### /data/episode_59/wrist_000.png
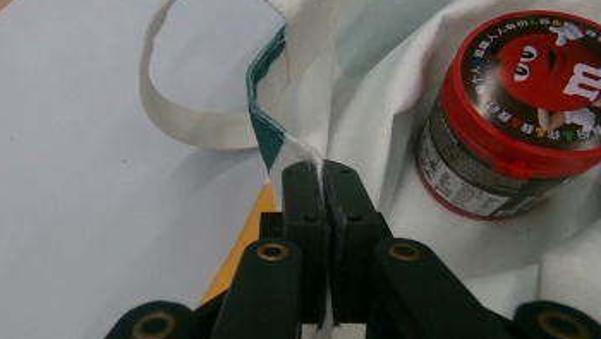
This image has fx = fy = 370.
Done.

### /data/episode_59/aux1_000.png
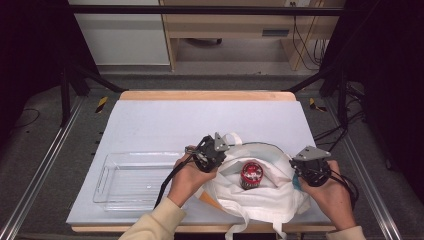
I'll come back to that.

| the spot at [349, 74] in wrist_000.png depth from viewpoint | 8.7 inches |
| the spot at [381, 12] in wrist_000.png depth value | 9.0 inches |
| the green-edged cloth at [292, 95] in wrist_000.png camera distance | 5.4 inches |
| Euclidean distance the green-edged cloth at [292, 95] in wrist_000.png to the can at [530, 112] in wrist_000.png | 3.2 inches |
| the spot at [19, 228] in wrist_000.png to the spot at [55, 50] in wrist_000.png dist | 5.5 inches |
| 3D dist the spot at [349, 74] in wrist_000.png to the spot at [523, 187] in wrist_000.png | 4.4 inches |
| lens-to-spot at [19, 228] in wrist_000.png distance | 8.2 inches |
